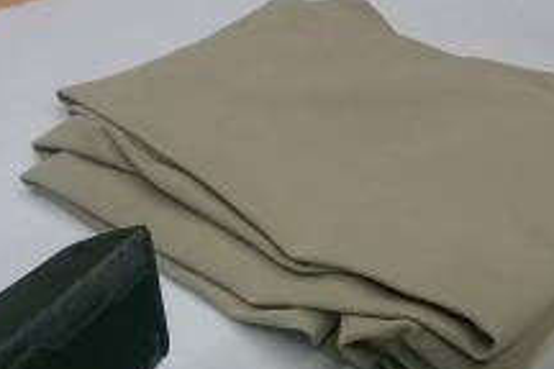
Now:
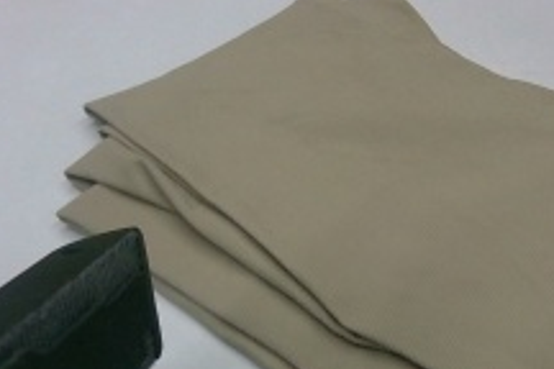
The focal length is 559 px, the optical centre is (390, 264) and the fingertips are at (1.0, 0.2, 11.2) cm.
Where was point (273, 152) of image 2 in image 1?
[235, 121]
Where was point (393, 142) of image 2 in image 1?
[348, 108]
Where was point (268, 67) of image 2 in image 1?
[235, 56]
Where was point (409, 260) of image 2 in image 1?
[357, 199]
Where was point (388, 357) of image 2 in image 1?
[331, 277]
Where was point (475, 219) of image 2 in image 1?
[423, 163]
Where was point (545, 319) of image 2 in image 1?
[482, 232]
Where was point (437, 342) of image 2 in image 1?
[377, 256]
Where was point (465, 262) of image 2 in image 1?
[411, 197]
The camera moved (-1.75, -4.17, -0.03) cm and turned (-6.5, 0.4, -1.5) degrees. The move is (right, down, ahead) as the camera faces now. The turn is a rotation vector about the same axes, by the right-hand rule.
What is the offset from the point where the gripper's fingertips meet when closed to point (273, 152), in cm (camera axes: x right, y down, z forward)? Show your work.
Match in image 1: (235, 121)
Lens distortion: small
With the camera's turn undone = (235, 121) rotated by (6.5, -0.4, 1.5) degrees = (230, 46)
Parallax in y = 46 − 152 = -106 px
Pixels from centre = 46 − 264 = -218 px
Depth = (focal length × move down − pixels from centre × move ahead) ÷ parallax = (559 × (-4.17) − (-218) × (-0.03)) ÷ (-106) = (-2331.03 − 6.54) ÷ (-106) = -2337.57 ÷ (-106) = 22.1 cm
Right of the camera = (x − centre x) × depth ÷ focal length = (273 − 390) × 22.1 ÷ 559 = -4.6 cm
Down from the camera = (y − centre y) × depth ÷ focal length = (152 − 264) × 22.1 ÷ 559 = -4.4 cm
From the fingertips = (right, down, depth) − fingertips = (-4.6, -4.4, 22.1) − (1.0, 0.2, 11.2) = (-5.6, -4.6, 10.9) cm
Between the fingers? no
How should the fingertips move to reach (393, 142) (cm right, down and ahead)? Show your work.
Match in image 1: (348, 108)
Lens distortion: small
With the camera's turn undone = (348, 108) rotated by (6.5, -0.4, 1.5) degrees = (347, 36)
Parallax in y = 36 − 142 = -106 px
Pixels from centre = 36 − 264 = -228 px
Depth = (focal length × move down − pixels from centre × move ahead) ÷ parallax = (559 × (-4.17) − (-228) × (-0.03)) ÷ (-106) = (-2331.03 − 6.84) ÷ (-106) = -2337.87 ÷ (-106) = 22.1 cm
Right of the camera = (x − centre x) × depth ÷ focal length = (393 − 390) × 22.1 ÷ 559 = 0.1 cm
Down from the camera = (y − centre y) × depth ÷ focal length = (142 − 264) × 22.1 ÷ 559 = -4.8 cm
From the fingertips = (right, down, depth) − fingertips = (0.1, -4.8, 22.1) − (1.0, 0.2, 11.2) = (-0.9, -5.0, 10.9) cm
Between the fingers? no
